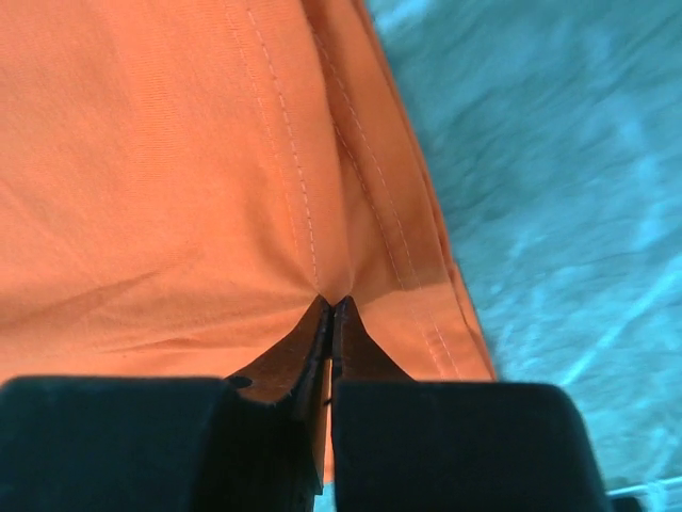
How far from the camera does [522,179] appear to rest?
0.437 ft

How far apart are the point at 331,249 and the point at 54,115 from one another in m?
0.088

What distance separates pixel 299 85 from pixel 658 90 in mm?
101

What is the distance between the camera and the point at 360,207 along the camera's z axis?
0.135m

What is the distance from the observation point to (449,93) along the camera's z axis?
0.380 ft

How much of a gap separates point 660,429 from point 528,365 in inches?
4.44

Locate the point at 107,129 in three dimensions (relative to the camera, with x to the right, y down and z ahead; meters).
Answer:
(-0.068, -0.035, 0.117)

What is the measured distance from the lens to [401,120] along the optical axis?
119mm

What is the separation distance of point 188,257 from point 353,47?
0.283 feet

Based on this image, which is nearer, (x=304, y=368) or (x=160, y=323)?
(x=304, y=368)

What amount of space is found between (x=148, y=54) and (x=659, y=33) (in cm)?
13.3

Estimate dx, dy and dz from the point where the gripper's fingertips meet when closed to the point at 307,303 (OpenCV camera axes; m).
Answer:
(-0.010, 0.000, 0.004)

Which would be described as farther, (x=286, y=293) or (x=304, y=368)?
(x=286, y=293)

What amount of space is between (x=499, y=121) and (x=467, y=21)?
2.9 centimetres

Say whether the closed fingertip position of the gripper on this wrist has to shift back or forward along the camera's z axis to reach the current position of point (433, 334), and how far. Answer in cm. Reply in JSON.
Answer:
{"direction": "forward", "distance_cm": 2.1}

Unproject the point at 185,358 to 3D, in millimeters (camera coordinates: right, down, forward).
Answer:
(-68, 44, 174)

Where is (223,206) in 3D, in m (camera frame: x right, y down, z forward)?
(-0.040, -0.015, 0.133)

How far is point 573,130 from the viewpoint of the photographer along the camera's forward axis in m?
0.124

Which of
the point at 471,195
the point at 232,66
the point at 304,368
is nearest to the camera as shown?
the point at 304,368

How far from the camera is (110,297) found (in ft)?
0.502

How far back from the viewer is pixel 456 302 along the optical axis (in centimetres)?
16.2

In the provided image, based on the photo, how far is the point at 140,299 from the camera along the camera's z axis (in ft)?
0.506

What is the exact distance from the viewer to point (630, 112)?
121 mm

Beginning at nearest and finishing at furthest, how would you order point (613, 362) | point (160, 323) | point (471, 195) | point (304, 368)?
point (304, 368), point (471, 195), point (160, 323), point (613, 362)

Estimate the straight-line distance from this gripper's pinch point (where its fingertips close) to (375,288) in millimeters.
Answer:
16

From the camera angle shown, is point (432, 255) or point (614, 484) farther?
point (614, 484)

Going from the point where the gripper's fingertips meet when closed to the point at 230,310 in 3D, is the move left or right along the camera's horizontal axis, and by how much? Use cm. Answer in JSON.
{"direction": "left", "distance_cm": 3.9}
